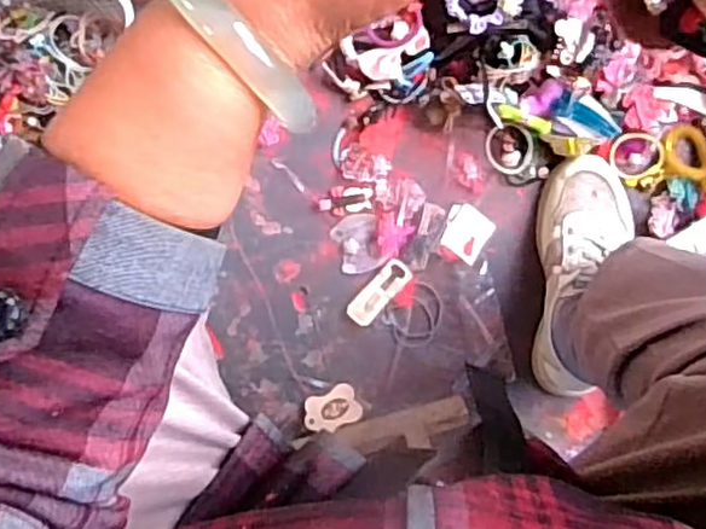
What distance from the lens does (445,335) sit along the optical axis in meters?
0.815

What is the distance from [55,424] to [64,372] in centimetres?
1.9

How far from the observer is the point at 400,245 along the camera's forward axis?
79.8cm

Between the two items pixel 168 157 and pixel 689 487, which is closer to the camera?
pixel 168 157

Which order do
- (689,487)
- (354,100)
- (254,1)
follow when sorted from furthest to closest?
(354,100) > (689,487) > (254,1)

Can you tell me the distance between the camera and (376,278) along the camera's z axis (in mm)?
803

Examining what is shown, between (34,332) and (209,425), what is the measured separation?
0.177 metres

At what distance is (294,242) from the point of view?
0.808 metres

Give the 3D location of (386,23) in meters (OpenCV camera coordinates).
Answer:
(0.033, -0.237, 0.758)

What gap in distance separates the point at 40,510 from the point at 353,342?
0.551 m

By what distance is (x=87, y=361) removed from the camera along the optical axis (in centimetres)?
27.3

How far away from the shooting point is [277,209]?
0.807 m

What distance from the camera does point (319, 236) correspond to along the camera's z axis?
0.809 m

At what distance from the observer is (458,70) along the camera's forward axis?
75.4cm

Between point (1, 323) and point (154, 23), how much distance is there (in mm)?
107

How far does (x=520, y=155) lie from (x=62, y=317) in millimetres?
604

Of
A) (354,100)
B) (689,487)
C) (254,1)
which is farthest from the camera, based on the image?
(354,100)

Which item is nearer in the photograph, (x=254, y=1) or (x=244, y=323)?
(x=254, y=1)

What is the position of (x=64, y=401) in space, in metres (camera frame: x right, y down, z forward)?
(-0.100, 0.048, 0.272)

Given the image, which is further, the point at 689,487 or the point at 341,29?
the point at 689,487

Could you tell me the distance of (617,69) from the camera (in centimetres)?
73.1

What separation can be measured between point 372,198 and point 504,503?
526 mm

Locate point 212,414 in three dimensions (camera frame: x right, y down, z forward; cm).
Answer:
(-7.5, 8.1, 41.8)
